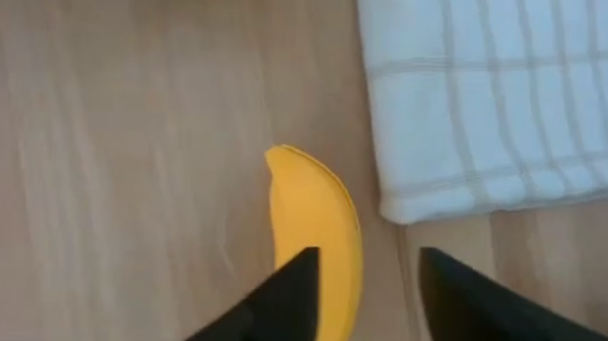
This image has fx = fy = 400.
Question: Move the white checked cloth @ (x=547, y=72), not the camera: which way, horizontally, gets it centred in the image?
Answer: left

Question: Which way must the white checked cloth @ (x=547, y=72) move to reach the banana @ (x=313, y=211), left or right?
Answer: left

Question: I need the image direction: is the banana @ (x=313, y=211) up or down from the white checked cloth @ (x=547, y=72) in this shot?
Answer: down

